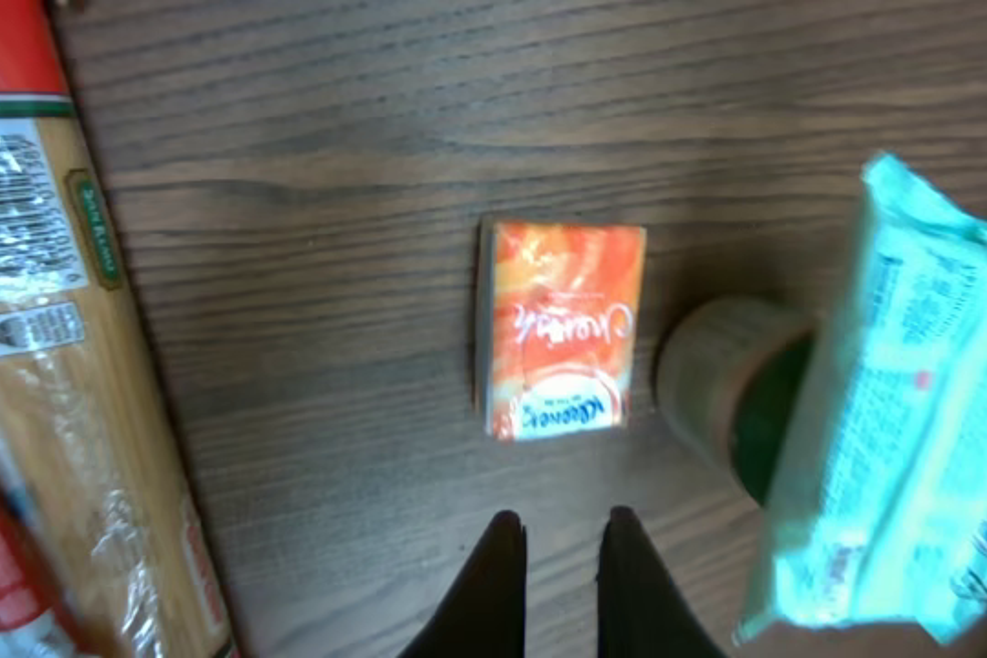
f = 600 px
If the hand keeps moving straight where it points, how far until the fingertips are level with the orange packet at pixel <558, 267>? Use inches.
The orange packet at pixel <558, 267> is 4.4 in ahead.
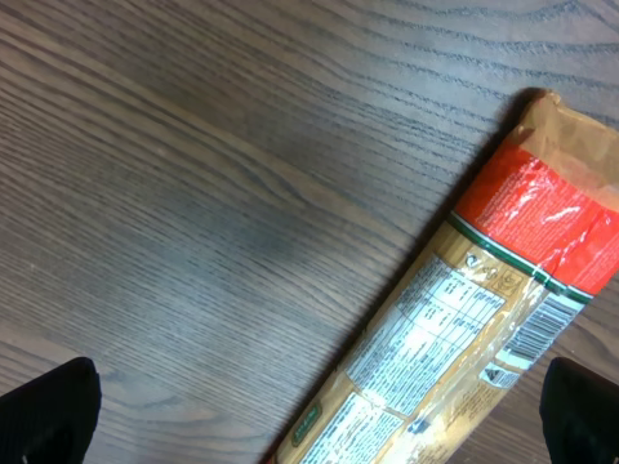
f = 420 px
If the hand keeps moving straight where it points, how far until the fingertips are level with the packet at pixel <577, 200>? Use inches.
The packet at pixel <577, 200> is 3.8 in ahead.
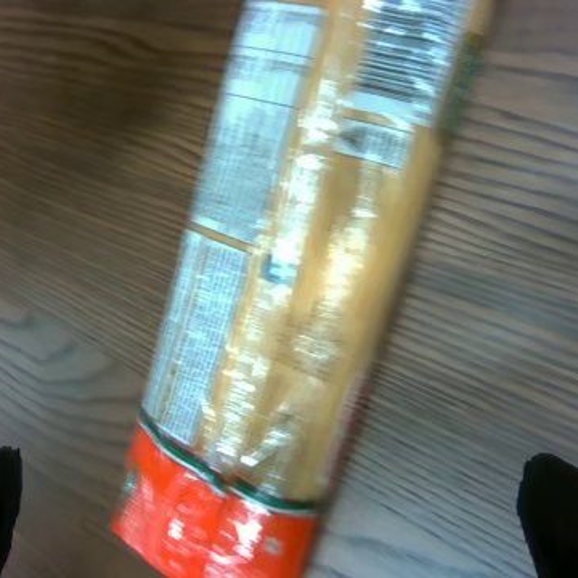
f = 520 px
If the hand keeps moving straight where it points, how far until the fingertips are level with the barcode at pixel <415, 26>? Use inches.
The barcode at pixel <415, 26> is 4.0 in ahead.
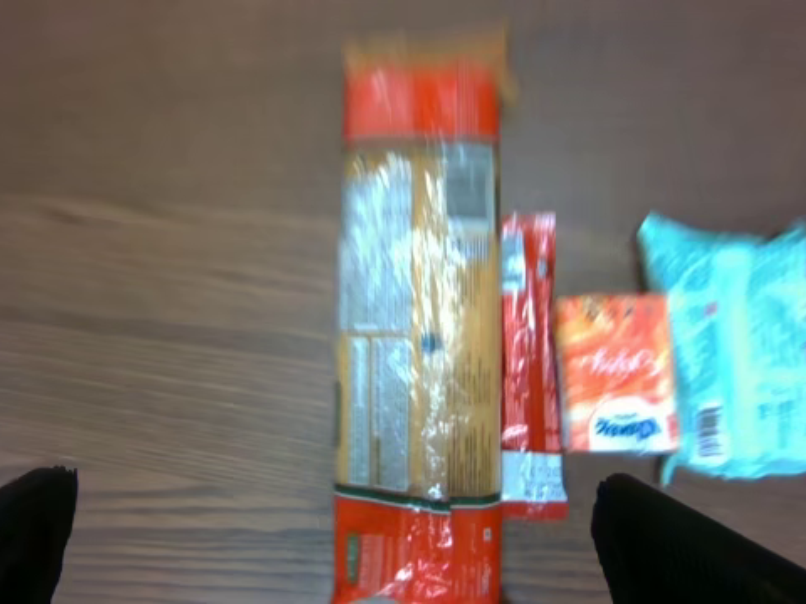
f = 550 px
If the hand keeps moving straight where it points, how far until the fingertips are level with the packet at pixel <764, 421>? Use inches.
The packet at pixel <764, 421> is 5.3 in ahead.
